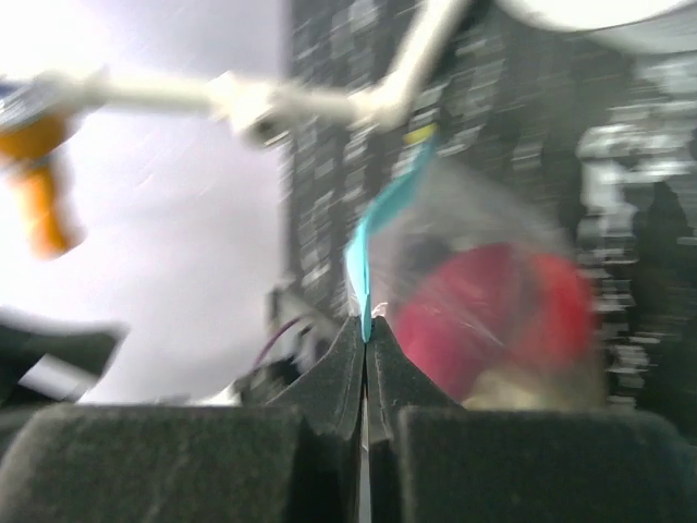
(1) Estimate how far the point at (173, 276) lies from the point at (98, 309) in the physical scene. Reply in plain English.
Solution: It's about 11.8 centimetres.
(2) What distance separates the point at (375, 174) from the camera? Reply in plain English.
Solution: 52.2 centimetres from the camera.
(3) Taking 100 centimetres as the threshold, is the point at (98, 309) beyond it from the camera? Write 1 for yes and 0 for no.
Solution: 0
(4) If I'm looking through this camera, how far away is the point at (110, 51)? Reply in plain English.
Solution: Approximately 67.3 centimetres.
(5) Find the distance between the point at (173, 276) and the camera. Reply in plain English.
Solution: Approximately 77.0 centimetres.
